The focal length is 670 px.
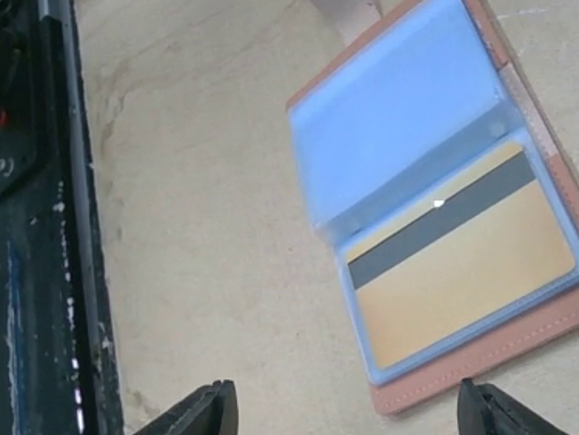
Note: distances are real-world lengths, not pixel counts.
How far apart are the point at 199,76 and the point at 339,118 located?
0.423 feet

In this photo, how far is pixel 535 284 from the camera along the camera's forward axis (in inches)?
8.59

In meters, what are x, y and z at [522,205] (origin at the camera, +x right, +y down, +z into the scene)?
(0.083, -0.004, 0.230)

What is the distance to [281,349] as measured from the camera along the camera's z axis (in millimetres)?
305

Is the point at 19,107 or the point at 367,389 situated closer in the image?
the point at 367,389

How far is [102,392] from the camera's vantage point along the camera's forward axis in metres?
0.394

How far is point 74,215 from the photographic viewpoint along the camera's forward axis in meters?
0.462

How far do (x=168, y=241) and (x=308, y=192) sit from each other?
11.7cm

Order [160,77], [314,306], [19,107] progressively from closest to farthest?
[314,306] < [160,77] < [19,107]

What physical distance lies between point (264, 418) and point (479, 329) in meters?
0.119

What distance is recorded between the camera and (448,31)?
0.268 metres

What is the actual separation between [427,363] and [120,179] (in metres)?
0.251

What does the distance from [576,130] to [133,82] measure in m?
0.297

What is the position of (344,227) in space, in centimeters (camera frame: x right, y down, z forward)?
(2.4, 0.4, 28.3)

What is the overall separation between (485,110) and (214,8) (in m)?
0.209

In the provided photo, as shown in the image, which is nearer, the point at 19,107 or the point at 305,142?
the point at 305,142

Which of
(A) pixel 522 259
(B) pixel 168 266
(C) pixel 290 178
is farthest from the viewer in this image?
(B) pixel 168 266

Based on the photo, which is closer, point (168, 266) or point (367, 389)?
point (367, 389)

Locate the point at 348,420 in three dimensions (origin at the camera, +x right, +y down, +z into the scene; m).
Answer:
(0.025, 0.084, 0.271)

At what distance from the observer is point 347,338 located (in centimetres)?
28.1

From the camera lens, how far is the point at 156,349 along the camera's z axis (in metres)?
0.368

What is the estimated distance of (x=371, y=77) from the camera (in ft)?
0.941

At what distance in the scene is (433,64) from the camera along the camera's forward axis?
0.879 feet
